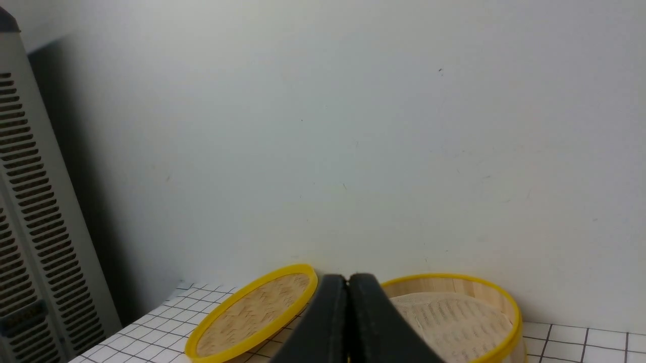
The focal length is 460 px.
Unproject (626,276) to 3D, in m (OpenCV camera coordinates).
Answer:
(0.375, 0.110, 0.587)

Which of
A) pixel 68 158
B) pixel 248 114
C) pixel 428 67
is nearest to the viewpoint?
pixel 428 67

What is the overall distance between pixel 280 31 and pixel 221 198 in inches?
14.94

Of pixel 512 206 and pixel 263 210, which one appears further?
pixel 263 210

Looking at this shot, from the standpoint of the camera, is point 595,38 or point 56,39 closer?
point 595,38

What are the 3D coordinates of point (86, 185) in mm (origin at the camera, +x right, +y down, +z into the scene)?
(-652, -11, 1220)

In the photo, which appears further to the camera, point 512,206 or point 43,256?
point 43,256

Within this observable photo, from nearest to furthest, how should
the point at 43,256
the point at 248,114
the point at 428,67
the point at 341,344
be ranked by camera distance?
1. the point at 341,344
2. the point at 428,67
3. the point at 248,114
4. the point at 43,256

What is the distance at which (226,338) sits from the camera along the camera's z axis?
31.30 inches

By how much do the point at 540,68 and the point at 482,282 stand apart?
31.0 centimetres

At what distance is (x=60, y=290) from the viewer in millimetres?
1076

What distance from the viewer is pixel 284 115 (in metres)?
0.799

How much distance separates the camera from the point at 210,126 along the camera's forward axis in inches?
35.54

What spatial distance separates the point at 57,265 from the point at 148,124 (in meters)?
0.405

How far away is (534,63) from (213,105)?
57.1 centimetres

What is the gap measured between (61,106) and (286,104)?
2.318 feet

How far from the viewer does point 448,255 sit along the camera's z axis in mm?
722

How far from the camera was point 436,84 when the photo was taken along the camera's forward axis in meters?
0.639

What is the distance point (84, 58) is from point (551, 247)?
1.025 metres

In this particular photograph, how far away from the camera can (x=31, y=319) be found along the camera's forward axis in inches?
39.71

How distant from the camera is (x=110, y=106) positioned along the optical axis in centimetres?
105.1

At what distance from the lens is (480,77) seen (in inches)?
23.78

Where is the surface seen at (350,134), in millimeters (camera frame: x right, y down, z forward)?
(29, -89, 741)
